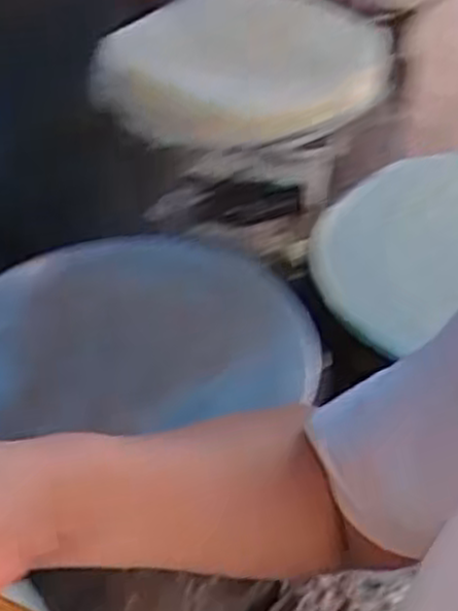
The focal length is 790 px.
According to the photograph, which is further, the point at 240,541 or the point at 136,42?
the point at 136,42

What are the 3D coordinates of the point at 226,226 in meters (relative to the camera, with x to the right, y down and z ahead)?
(-0.007, -0.121, 1.346)

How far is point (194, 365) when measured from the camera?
30.81 inches

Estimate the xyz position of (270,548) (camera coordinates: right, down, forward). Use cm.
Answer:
(2.1, 11.7, 37.4)

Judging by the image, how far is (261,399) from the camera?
2.396ft

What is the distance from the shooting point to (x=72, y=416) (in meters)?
0.747

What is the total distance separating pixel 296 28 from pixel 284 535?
1.109m

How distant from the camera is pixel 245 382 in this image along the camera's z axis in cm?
74.0

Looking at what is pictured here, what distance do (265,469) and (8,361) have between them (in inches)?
19.02

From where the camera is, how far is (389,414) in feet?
1.105

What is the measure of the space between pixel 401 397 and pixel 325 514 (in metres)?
0.085

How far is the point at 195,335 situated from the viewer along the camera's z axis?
80.5 cm

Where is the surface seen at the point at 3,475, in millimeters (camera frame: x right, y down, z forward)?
(-81, 60, 274)

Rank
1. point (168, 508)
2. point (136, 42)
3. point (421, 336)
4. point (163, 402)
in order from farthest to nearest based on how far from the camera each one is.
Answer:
point (136, 42) > point (421, 336) > point (163, 402) > point (168, 508)

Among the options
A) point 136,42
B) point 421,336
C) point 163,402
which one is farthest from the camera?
point 136,42

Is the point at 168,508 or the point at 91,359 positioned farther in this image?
the point at 91,359

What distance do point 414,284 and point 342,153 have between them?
4.792 feet

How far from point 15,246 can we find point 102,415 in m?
1.464

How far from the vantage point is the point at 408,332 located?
0.856m

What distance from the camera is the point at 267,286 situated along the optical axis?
0.831 metres

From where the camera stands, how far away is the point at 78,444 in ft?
1.056

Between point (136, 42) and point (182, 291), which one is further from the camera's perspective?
point (136, 42)

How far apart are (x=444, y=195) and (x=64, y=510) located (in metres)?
0.770
